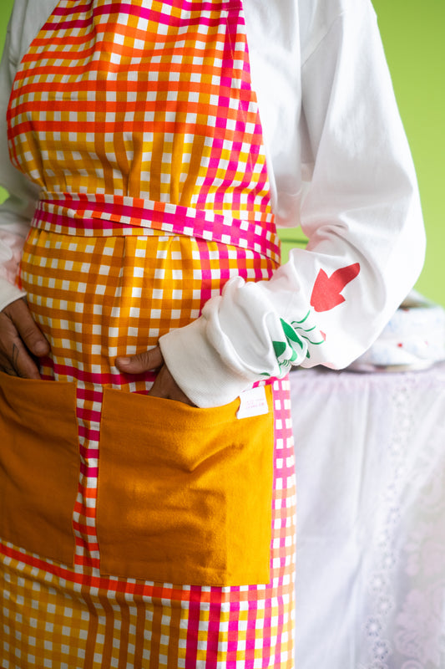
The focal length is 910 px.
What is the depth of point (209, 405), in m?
1.015
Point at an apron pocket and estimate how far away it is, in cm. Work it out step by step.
Position in the image: (184, 491)
Edge pixels: (126, 392), (236, 584)
Size in the image = √((236 − 126)² + (584 − 392)²) = 221 px
Physical size ≈ 25.4 cm
Distance from the camera = focal length × physical size ÷ size in the image = 910 × 25.4 ÷ 221 = 104.6 cm
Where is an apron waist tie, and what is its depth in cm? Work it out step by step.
Position in the image: (153, 220)
Edge pixels: (37, 208), (276, 235)
Size in the image = √((276 − 37)² + (235 − 208)²) = 241 px
Physical size ≈ 28.2 cm
Distance from the camera = focal length × physical size ÷ size in the image = 910 × 28.2 ÷ 241 = 106.5 cm
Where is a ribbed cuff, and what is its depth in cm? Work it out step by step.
Position in the image: (201, 366)
Edge pixels: (169, 332), (233, 400)
Size in the image = √((233 − 169)² + (400 − 332)²) = 93 px
Physical size ≈ 10.4 cm
Distance from the camera = focal length × physical size ÷ size in the image = 910 × 10.4 ÷ 93 = 101.8 cm
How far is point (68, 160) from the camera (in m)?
1.065
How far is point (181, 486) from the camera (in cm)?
103.3
